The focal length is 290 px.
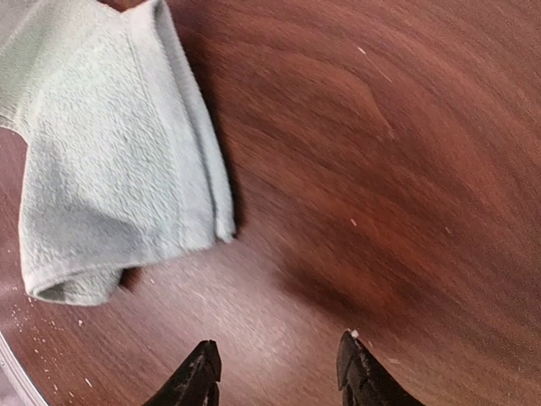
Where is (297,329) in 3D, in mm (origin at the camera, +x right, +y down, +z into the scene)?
(10, 57, 120)

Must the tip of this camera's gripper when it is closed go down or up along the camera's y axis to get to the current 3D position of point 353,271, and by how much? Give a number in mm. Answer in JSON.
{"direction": "up", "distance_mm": 26}

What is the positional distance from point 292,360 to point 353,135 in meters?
0.105

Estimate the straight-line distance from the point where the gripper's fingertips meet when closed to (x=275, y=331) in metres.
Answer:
0.031

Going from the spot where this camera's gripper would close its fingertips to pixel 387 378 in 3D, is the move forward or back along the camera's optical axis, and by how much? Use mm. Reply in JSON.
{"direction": "back", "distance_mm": 29}

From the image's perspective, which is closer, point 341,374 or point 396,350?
point 341,374

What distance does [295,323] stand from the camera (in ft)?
0.393

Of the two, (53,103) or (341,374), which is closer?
(341,374)

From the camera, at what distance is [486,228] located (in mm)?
94

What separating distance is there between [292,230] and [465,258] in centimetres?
7.4

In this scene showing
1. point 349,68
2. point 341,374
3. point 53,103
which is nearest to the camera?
point 341,374

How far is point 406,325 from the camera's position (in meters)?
0.105

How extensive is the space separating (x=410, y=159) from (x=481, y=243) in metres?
0.046

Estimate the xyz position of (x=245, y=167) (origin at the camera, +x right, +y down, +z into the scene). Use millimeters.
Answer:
(-12, -15, 123)

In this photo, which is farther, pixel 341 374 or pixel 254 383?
pixel 254 383

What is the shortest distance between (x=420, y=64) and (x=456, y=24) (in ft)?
0.095

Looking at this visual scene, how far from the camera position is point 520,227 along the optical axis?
8.8 cm

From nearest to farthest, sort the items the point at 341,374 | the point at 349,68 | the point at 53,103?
the point at 341,374
the point at 349,68
the point at 53,103

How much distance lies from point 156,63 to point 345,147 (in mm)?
91

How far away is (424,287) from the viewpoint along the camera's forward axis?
0.102 m

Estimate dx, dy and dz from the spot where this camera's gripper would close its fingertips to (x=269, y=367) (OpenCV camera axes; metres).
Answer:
(-0.004, 0.027, 0.033)

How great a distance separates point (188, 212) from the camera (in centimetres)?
12.1

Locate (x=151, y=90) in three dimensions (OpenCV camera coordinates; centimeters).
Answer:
(-5.6, -5.0, 11.5)

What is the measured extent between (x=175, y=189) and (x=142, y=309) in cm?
8.1

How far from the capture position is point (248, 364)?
129mm

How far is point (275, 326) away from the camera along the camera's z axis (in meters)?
0.123

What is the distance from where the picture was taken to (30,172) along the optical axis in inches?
4.72
